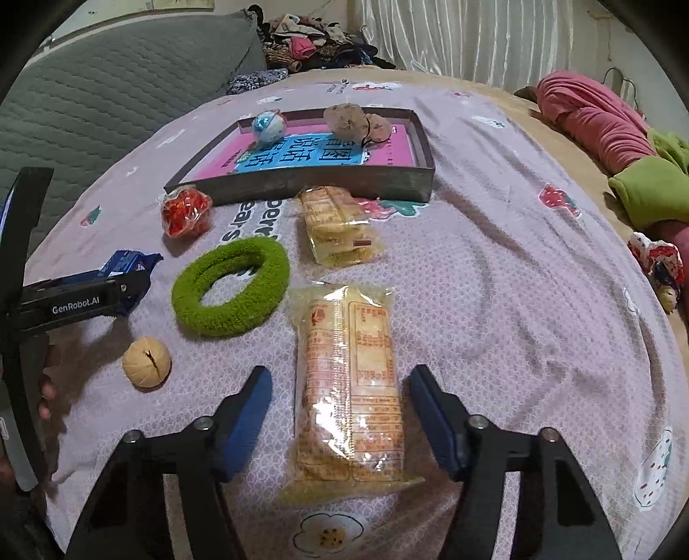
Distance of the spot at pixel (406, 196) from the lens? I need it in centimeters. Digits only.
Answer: 23.2
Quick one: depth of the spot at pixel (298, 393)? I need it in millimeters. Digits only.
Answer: 114
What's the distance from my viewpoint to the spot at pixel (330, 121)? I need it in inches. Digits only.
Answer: 11.5
